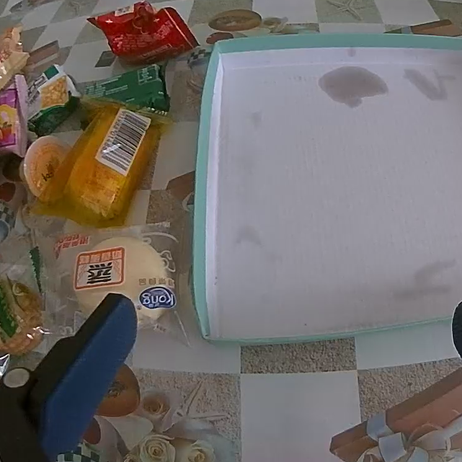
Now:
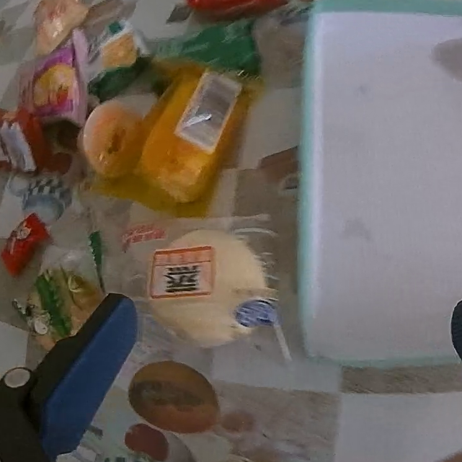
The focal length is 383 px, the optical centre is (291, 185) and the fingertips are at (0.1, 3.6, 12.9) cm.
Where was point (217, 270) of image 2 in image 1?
[126, 265]
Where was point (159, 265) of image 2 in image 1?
[82, 264]
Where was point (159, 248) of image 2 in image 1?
[82, 252]
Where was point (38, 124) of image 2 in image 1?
out of view
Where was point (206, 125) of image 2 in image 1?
[121, 153]
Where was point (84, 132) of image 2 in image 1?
[24, 162]
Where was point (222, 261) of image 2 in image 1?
[131, 258]
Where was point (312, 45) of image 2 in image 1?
[210, 83]
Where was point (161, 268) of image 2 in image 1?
[84, 266]
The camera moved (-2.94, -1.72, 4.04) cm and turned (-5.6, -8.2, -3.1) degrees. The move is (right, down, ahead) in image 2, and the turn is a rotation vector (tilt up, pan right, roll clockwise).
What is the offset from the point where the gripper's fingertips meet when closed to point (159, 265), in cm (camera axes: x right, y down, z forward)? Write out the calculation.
In image 1: (82, 264)
Lens distortion: too large to triangulate
Depth ~ 16.2 cm
Right of the camera ~ -5.9 cm
Down from the camera ~ 3.6 cm
Offset = (right, down, depth) - fingertips = (-5.9, 3.6, 16.2) - (0.1, 3.6, 12.9) = (-6.0, 0.0, 3.3) cm
Would closing now pinch that exact spot? no
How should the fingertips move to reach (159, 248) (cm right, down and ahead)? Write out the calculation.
In image 1: (82, 252)
Lens distortion: too large to triangulate
Depth ~ 16.8 cm
Right of the camera ~ -6.1 cm
Down from the camera ~ 2.9 cm
Offset = (right, down, depth) - fingertips = (-6.1, 2.9, 16.8) - (0.1, 3.6, 12.9) = (-6.2, -0.7, 3.9) cm
Would closing now pinch that exact spot? no
